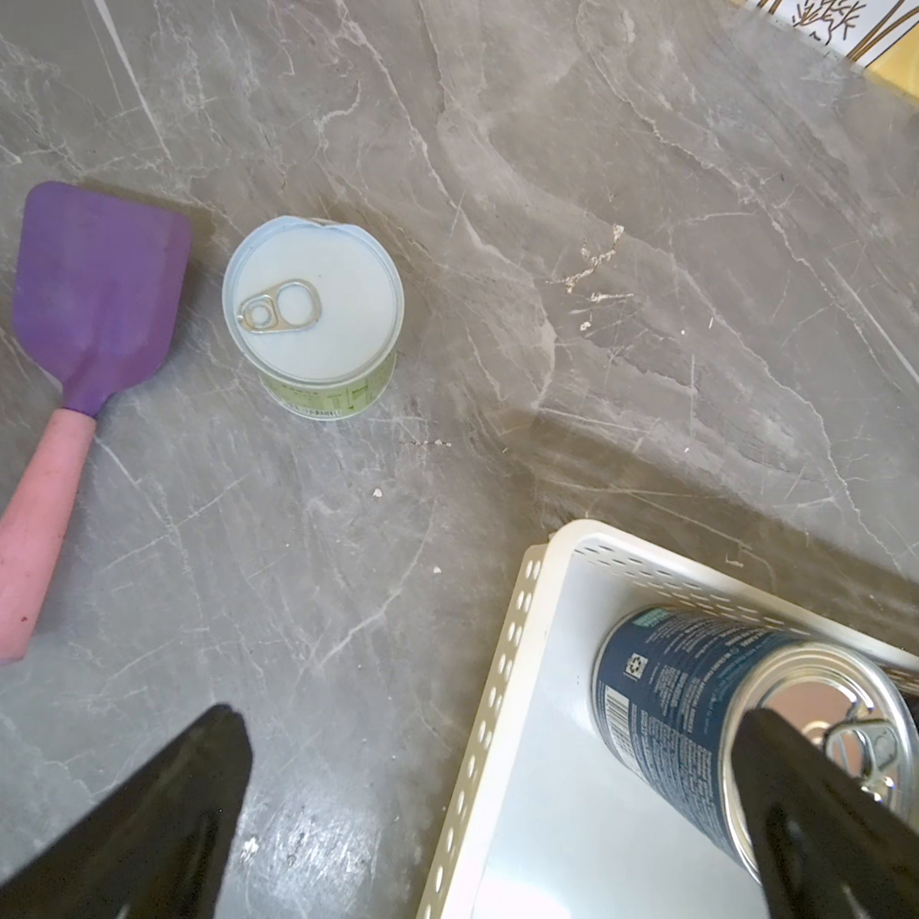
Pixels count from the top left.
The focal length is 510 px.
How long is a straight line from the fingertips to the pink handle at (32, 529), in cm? 22.8 cm
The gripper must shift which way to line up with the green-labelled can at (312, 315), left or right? Left
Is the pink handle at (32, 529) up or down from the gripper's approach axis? Down
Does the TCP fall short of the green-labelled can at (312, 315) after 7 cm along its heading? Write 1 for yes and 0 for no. 1
